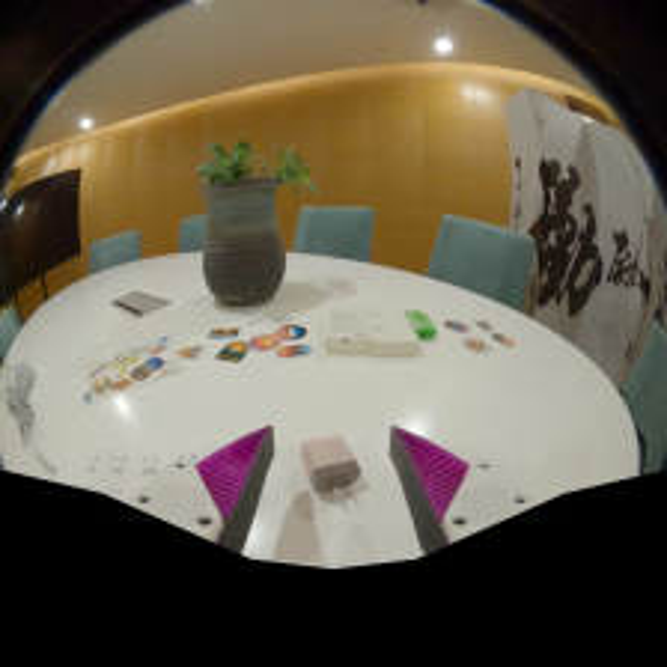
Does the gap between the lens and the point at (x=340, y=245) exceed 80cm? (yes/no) Yes
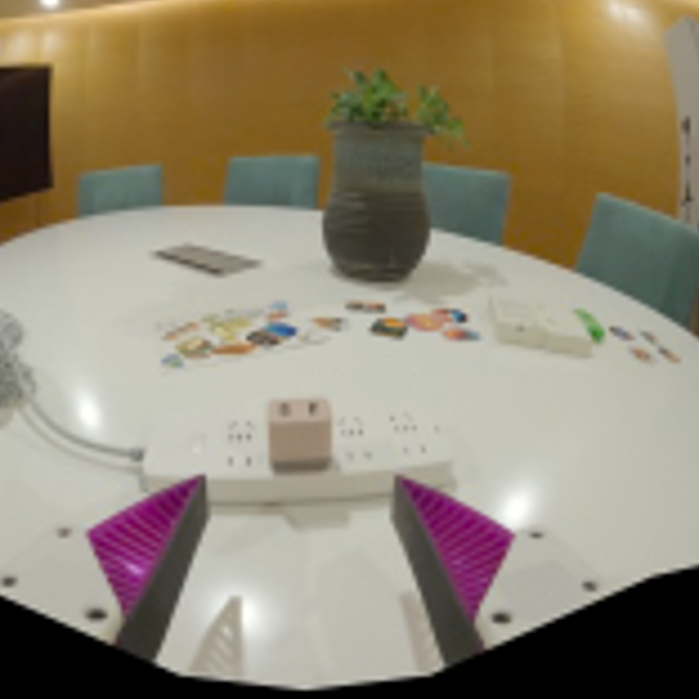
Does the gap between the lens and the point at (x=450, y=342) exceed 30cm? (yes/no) Yes
